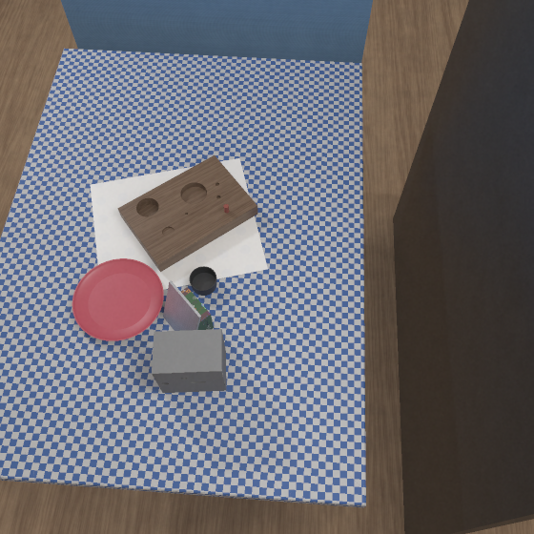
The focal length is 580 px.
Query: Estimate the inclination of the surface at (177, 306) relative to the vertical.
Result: 18 degrees
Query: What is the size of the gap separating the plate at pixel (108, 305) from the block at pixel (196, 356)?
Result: 2.0 inches
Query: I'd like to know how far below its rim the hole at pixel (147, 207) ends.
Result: 0.8 inches
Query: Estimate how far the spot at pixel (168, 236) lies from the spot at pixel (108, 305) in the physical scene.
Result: 6.2 inches
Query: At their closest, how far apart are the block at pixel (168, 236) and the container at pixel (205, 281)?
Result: 1.6 inches
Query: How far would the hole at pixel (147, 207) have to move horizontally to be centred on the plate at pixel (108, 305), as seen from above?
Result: 7.1 inches
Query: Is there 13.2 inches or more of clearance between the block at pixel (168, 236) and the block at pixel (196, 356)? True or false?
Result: false
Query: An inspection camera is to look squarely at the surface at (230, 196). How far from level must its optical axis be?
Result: 90 degrees
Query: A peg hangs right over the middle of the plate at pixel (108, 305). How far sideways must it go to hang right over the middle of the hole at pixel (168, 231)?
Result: 5.7 inches
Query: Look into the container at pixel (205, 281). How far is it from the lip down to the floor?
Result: 0.7 inches
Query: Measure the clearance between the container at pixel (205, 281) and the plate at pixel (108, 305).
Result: 1.9 inches
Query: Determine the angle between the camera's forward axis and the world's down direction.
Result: 28 degrees
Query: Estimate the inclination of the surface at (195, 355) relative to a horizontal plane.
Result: 0 degrees
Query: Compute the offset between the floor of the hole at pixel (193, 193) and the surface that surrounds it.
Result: 0.5 inches
